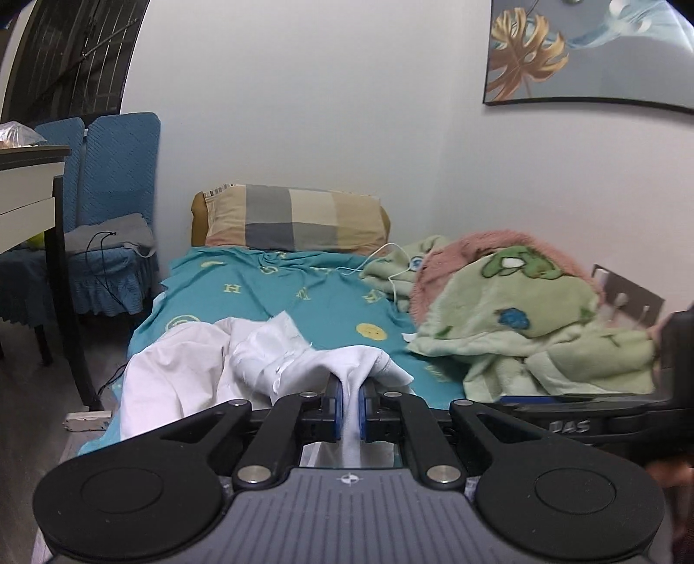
Q1. Give me the depth of the surface at 410,308. [cm]
A1. 81.6cm

Q2. How far does the surface at 626,307 lie from the point of view of this shot, in cm?
A2. 62.2cm

Q3. Distance of the surface at 557,300 from camera < 100cm?
A3. yes

Q4. Can you tell if the surface at 90,414 is closer to the camera than the surface at 495,83?
A4. yes

